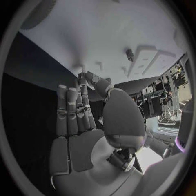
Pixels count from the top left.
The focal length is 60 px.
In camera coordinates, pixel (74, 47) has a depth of 71 mm.
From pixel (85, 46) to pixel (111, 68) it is 85 mm.
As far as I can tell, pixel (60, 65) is 102 mm from the camera.
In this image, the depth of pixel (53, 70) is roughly 106 mm.
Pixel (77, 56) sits 89 mm from the camera.
